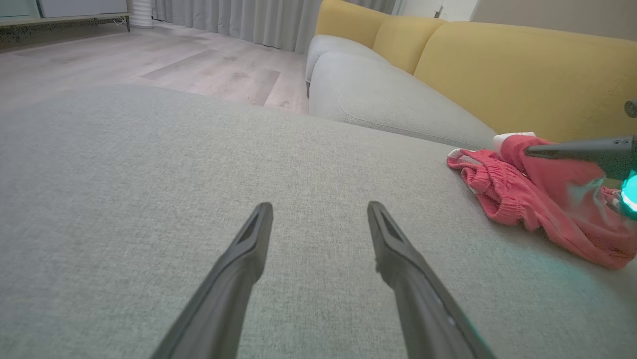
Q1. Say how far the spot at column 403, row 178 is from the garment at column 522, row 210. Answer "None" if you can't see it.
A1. It's about 4.6 inches.

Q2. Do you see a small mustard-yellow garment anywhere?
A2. Nope.

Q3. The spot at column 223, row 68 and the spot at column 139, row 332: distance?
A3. Best guess: 85.8 inches.

